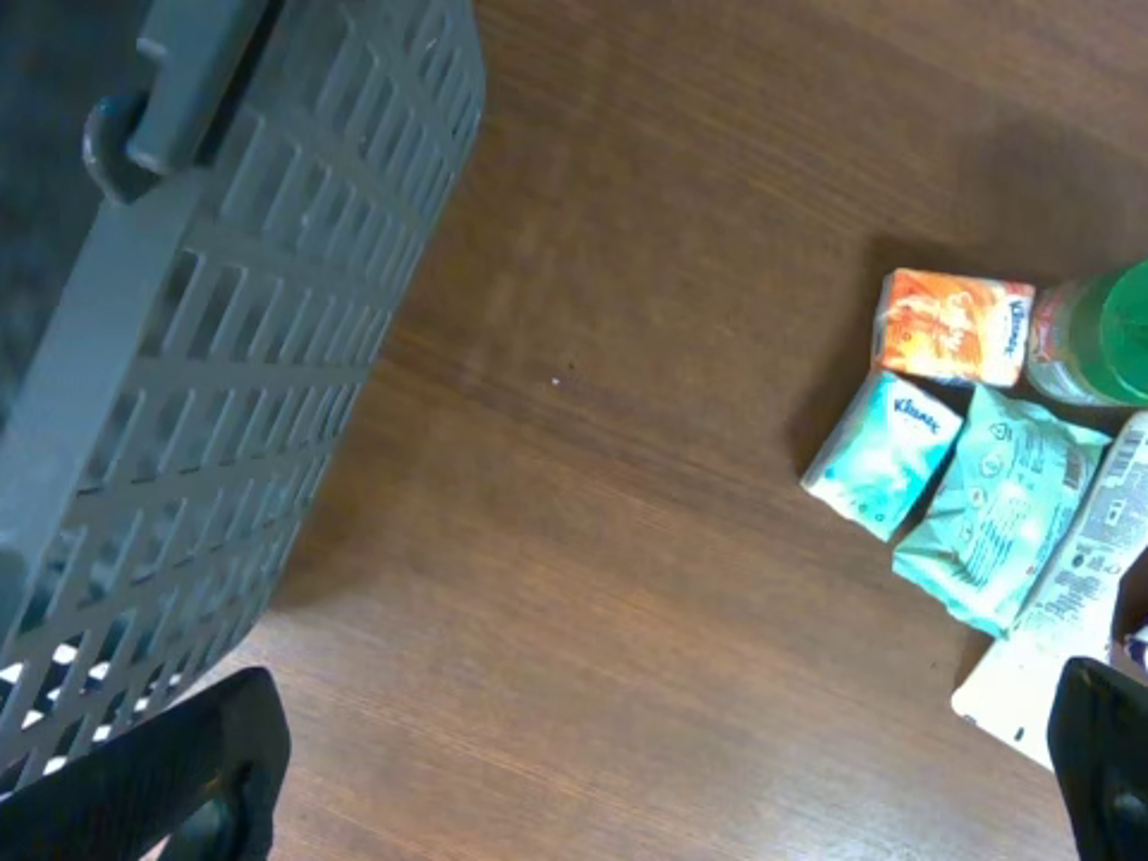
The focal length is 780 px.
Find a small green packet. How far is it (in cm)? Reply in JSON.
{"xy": [1024, 462], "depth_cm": 38.4}
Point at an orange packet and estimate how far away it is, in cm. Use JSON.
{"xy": [950, 321], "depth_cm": 39.7}
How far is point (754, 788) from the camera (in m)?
0.429
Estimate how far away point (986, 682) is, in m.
0.415
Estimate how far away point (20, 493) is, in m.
0.146
